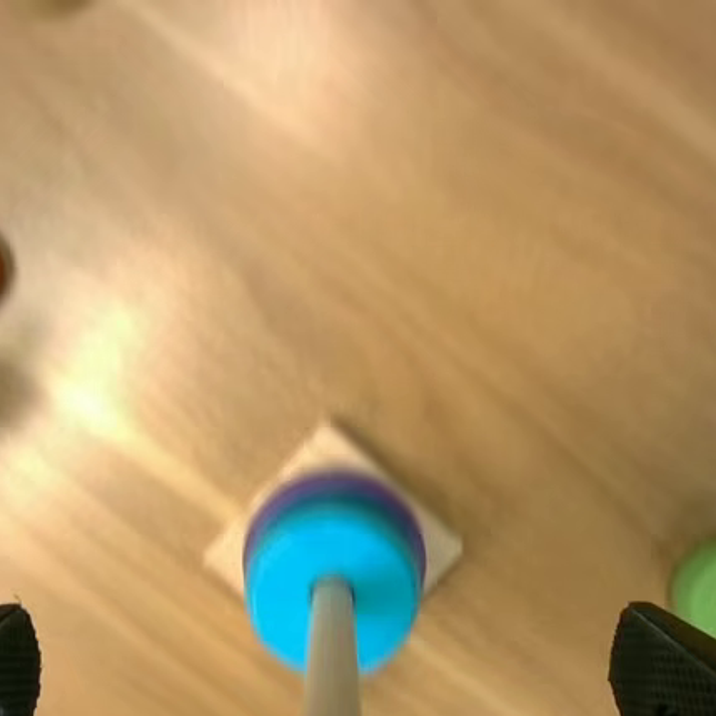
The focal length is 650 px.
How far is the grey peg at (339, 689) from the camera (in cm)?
15.4
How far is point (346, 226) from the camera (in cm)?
29.9
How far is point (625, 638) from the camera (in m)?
0.091
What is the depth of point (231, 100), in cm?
29.6
